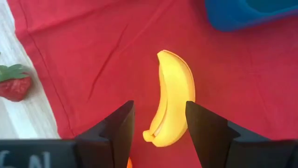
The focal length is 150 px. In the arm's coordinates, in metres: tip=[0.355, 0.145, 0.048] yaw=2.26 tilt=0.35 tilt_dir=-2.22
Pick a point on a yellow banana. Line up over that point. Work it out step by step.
Yellow banana: pixel (172, 98)
Where the gripper would land: (163, 102)
Gap right in the image ≈ 0.008 m
Gap up in the image ≈ 0.004 m
Image right, in the arm's axes = (cos(yaw), sin(yaw)) = (cos(2.26), sin(2.26)) = (-0.636, 0.772)
Image up, in the arm's axes = (-sin(yaw), cos(yaw)) = (-0.772, -0.636)
Move = gap right × image right + gap up × image up = 0.008 × (-0.636, 0.772) + 0.004 × (-0.772, -0.636) = (-0.008, 0.004) m
Target = tip + move = (0.355, 0.145) + (-0.008, 0.004) = (0.347, 0.149) m
Distance to move = √((-0.008)² + 0.004²) = 0.009 m
Lined up to begin with (within 0.02 m)? 0.009 < 0.02, so yes
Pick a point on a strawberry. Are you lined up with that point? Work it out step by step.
Strawberry: pixel (14, 83)
Where the gripper would land: (163, 102)
Gap right in the image ≈ -0.146 m
Gap up in the image ≈ 0.016 m
Image right, in the arm's axes = (cos(yaw), sin(yaw)) = (cos(2.26), sin(2.26)) = (-0.636, 0.772)
Image up, in the arm's axes = (-sin(yaw), cos(yaw)) = (-0.772, -0.636)
Move = gap right × image right + gap up × image up = -0.146 × (-0.636, 0.772) + 0.016 × (-0.772, -0.636) = (0.081, -0.123) m
Target = tip + move = (0.355, 0.145) + (0.081, -0.123) = (0.436, 0.022) m
Distance to move = √(0.081² + (-0.123)²) = 0.147 m
Lined up (within 0.02 m)? 0.147 ≥ 0.02, so no
